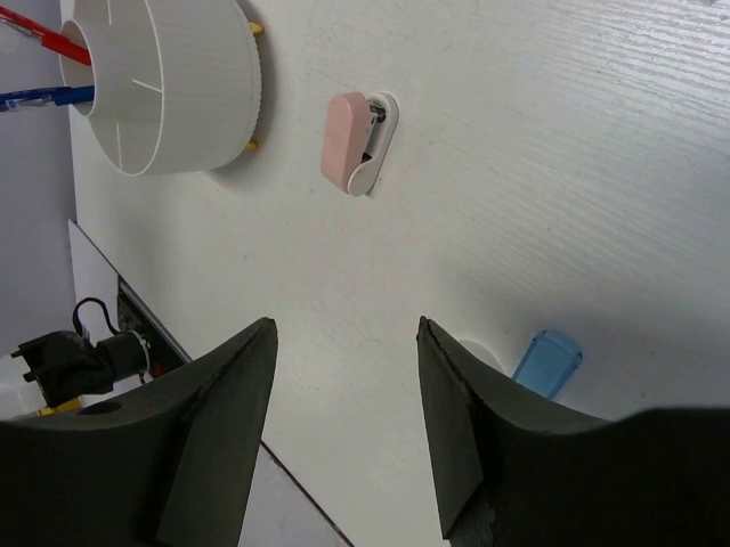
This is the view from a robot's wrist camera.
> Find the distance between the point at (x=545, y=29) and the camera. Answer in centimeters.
21.7
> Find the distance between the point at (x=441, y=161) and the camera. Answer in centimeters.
27.2
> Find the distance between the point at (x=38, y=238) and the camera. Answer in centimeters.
75.2
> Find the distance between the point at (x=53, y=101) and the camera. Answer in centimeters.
31.6
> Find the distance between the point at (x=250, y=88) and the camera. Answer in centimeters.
33.0
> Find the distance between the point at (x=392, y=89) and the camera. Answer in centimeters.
28.3
